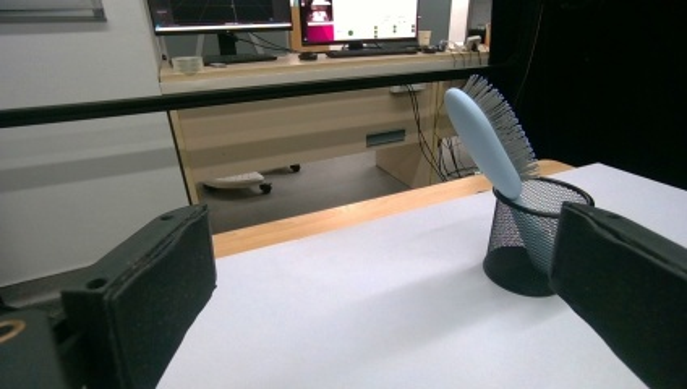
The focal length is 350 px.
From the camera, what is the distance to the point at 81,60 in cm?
110.0

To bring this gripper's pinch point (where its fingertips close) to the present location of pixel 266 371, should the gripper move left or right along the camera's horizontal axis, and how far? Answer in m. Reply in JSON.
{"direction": "left", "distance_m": 0.073}

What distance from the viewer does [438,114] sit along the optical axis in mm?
1735

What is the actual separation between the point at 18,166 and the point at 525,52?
1.850m

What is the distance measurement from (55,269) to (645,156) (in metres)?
2.219

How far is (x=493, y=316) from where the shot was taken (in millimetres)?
333

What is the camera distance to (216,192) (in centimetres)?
207.9

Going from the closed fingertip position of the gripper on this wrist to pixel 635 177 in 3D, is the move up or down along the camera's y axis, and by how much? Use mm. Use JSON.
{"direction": "up", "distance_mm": 37}

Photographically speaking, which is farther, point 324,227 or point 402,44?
point 402,44

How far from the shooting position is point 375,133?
1658 mm

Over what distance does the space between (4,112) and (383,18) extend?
152.1 centimetres

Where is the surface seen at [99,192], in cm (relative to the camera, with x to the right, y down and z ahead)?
(-88.1, -0.9, 125.7)

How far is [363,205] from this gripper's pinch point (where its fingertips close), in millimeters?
477

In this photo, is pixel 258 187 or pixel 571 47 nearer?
pixel 571 47

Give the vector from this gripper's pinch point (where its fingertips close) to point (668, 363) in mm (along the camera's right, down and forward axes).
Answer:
(49, 23, -50)

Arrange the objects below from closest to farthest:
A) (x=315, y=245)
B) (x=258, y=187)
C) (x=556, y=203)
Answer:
(x=556, y=203) → (x=315, y=245) → (x=258, y=187)

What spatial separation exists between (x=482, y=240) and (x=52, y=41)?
1326mm

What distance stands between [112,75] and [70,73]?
0.372 feet

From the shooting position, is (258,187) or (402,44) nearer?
(402,44)

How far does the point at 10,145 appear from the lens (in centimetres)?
110.6

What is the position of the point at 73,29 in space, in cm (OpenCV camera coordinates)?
(-82.5, -50.2, 106.4)

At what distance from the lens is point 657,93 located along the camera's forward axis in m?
1.194

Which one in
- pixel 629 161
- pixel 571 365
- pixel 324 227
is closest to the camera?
pixel 571 365

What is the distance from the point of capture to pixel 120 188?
1281mm

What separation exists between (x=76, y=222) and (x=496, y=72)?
169.4 centimetres

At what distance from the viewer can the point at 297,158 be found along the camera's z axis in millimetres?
1567

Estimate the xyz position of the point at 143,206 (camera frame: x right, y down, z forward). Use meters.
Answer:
(-0.767, 0.046, 1.336)
